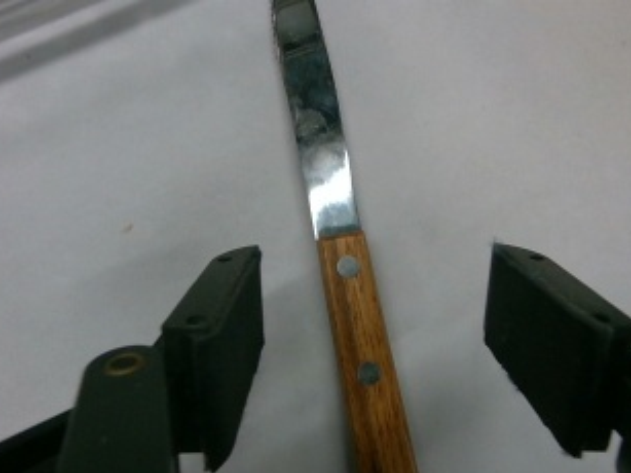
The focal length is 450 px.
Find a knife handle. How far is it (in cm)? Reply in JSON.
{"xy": [366, 373], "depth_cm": 11.4}
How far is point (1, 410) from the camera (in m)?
0.113
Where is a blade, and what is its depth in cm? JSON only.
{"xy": [311, 87], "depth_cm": 13.6}
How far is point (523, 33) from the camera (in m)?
0.148
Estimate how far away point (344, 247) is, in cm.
12.1
